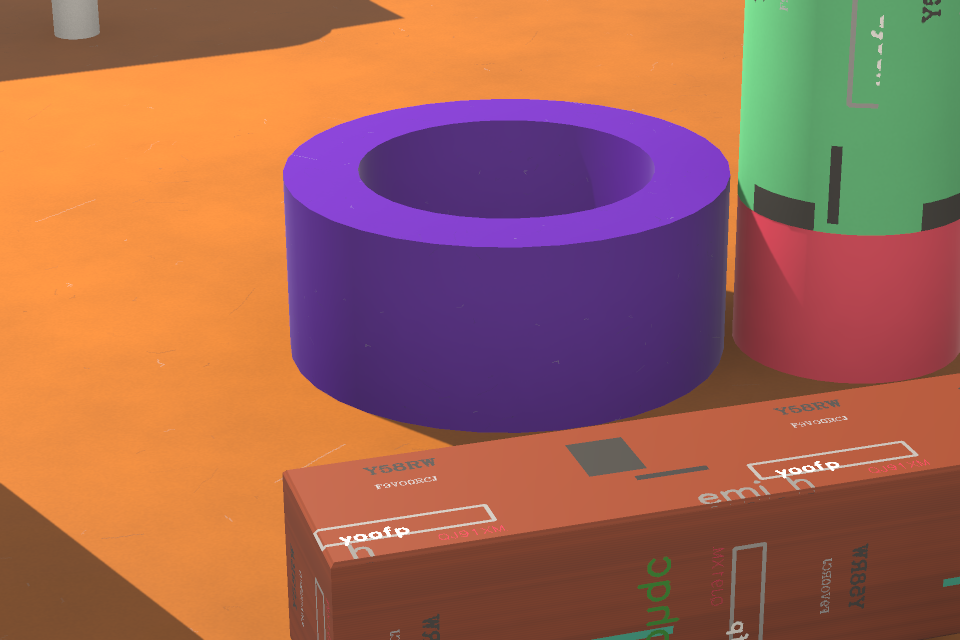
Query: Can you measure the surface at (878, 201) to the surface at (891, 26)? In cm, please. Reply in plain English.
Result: They're about 4.4 centimetres apart.
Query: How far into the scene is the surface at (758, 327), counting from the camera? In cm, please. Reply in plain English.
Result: I'd estimate 57.6 centimetres.
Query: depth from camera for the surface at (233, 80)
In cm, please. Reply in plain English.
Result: It's about 81.0 centimetres away.
